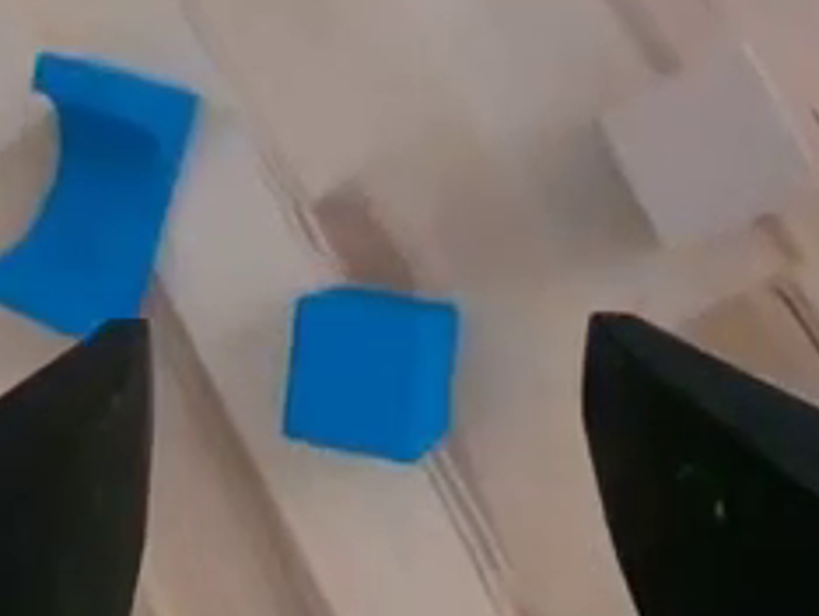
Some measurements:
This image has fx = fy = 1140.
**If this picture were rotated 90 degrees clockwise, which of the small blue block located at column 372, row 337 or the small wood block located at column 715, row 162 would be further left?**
the small blue block

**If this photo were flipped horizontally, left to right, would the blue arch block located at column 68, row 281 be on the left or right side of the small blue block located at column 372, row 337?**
right

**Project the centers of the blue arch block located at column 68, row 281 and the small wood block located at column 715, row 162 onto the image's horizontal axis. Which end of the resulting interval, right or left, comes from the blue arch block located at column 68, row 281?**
left

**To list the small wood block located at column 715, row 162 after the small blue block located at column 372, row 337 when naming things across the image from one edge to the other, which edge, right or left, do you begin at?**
left

